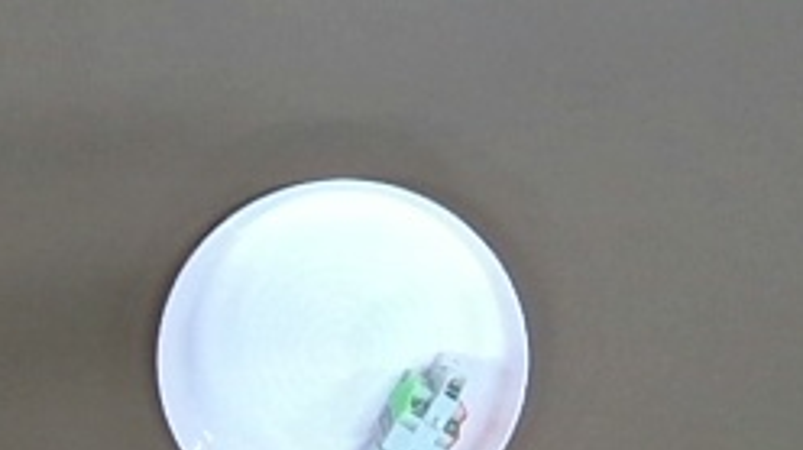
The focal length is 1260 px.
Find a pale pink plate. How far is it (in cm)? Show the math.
Pixel: (263, 360)
Edges: (157, 360), (529, 360)
Size in pixels = 529 − 157 = 372 px
Actual size ≈ 18.6 cm
Depth = focal length × actual size ÷ size in pixels = 1260 × 18.6 ÷ 372 = 63.0 cm
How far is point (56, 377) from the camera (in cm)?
64.0
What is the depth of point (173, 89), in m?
0.63
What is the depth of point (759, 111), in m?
0.63
